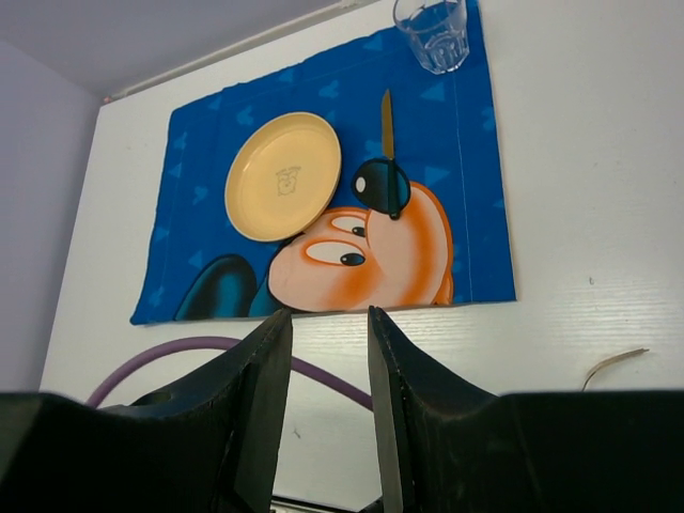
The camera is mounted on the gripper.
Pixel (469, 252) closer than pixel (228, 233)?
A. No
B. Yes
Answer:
B
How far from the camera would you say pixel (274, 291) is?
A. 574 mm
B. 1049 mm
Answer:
A
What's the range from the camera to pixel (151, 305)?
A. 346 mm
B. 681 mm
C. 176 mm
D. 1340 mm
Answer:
B
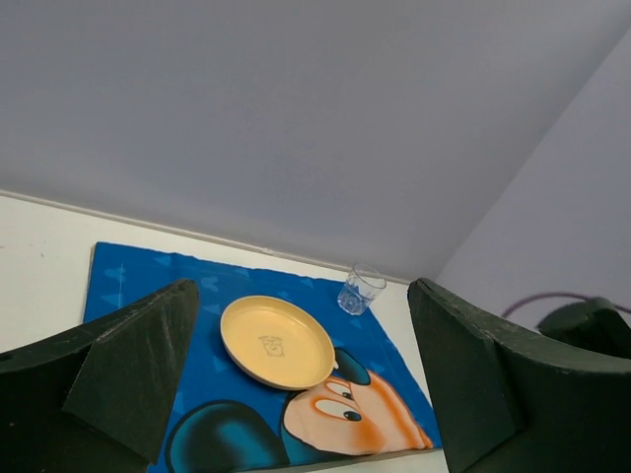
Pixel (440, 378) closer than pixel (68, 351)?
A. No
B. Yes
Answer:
A
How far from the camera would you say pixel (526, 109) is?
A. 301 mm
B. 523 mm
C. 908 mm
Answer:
C
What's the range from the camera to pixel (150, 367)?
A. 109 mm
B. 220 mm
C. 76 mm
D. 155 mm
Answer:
A
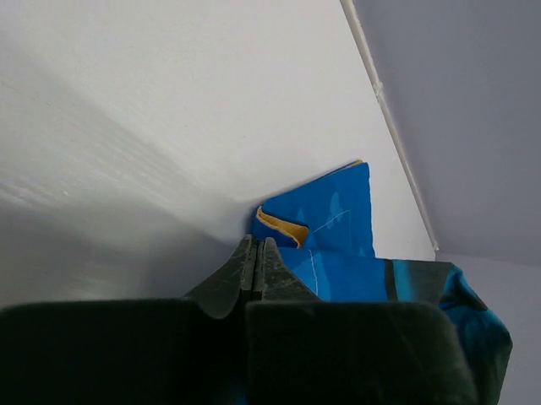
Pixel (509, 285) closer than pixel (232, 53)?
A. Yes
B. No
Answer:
B
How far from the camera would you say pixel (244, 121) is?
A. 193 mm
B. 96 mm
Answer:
A
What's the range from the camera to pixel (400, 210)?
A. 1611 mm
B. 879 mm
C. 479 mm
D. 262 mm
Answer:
C
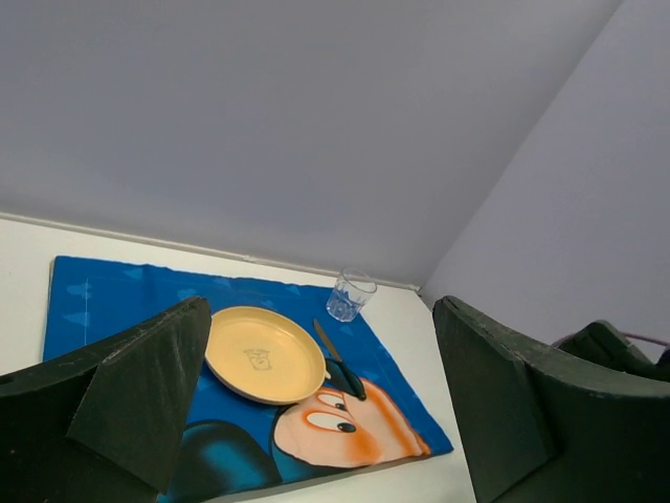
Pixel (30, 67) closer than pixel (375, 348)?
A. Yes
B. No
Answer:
A
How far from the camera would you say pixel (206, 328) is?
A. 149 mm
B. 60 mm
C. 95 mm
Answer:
A
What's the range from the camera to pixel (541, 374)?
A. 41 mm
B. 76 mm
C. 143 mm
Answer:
B
